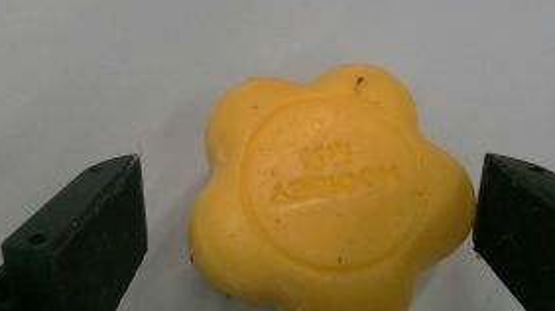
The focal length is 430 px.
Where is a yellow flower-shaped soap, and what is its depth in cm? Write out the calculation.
Pixel: (331, 203)
Edges: (211, 111), (422, 270)
Size in pixels = √((422 − 211)² + (270 − 111)²) = 264 px
Real size ≈ 5.8 cm
Distance from the camera = focal length × real size ÷ size in pixels = 430 × 5.8 ÷ 264 = 9.4 cm
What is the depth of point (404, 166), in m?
0.09
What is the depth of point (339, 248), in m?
0.09
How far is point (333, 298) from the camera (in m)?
0.08
